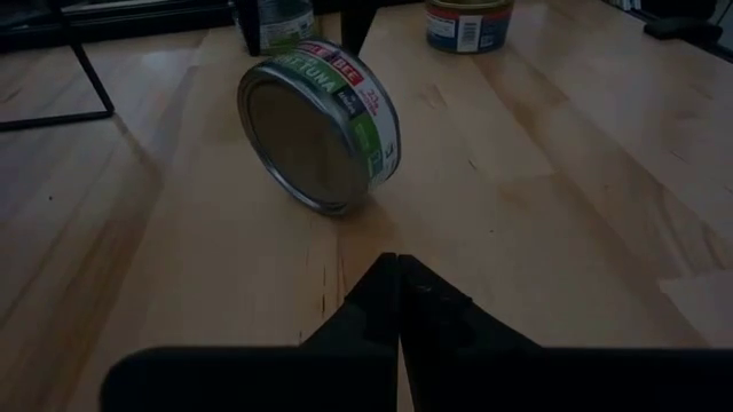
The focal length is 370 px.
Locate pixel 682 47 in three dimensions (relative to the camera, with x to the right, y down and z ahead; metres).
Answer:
(0.286, -0.148, 0.335)

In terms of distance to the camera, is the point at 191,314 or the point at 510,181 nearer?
the point at 191,314

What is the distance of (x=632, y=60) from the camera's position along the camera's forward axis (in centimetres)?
32.3

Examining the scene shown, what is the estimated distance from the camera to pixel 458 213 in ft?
0.673

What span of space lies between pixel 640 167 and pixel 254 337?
9.29 inches

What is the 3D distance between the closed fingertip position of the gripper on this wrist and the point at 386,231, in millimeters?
90

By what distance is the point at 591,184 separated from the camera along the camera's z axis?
0.701 ft

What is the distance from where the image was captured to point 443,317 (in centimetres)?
6.8

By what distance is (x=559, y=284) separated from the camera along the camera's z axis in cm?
16.9

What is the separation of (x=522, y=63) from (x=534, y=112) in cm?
8.5

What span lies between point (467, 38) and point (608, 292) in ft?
0.871

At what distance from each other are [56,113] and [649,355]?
1.402ft

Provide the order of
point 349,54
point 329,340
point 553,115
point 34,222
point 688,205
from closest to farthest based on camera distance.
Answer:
1. point 329,340
2. point 349,54
3. point 688,205
4. point 34,222
5. point 553,115

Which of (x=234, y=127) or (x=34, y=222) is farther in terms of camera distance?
(x=234, y=127)

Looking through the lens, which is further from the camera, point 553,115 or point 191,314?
point 553,115

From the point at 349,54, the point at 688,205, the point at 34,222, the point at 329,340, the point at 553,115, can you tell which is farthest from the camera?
the point at 553,115

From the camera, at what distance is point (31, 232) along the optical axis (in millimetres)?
217

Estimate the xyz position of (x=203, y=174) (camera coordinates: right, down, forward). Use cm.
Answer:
(-11.0, -2.3, 24.6)

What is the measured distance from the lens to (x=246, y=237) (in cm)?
20.2

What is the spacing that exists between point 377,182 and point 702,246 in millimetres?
161

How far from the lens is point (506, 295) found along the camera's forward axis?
0.166 metres

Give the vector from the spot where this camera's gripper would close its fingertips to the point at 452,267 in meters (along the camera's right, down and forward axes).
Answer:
(0.030, 0.009, 0.070)

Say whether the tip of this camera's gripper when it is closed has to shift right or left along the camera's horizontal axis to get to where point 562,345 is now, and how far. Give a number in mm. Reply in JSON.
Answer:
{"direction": "right", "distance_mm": 68}

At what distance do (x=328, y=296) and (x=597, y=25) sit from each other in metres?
0.406

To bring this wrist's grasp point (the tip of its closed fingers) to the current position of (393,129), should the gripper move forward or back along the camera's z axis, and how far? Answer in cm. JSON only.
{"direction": "forward", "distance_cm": 6.5}

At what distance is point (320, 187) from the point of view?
0.193m

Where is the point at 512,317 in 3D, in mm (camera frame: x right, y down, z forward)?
(62, 46, 159)
